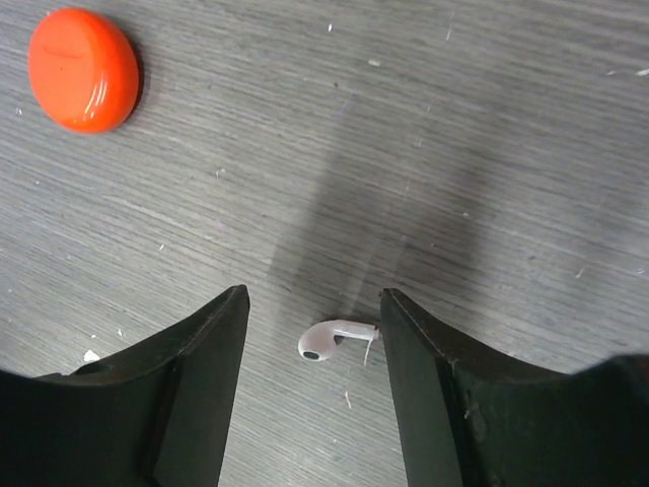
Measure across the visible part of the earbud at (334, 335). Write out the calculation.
True size ≈ 2.9 cm
Edges: (298, 350), (364, 324)
Apparent size = √((364 - 298)² + (350 - 324)²) = 71 px
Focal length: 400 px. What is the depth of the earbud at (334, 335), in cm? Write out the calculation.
Depth = focal length · true size / apparent size = 400 · 2.9 / 71 = 16.3 cm
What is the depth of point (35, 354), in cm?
22.7
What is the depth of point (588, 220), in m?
0.133
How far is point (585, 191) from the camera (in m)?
0.132
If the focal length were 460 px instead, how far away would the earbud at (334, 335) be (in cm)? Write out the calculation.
Depth = focal length · true size / apparent size = 460 · 2.9 / 71 = 18.8 cm
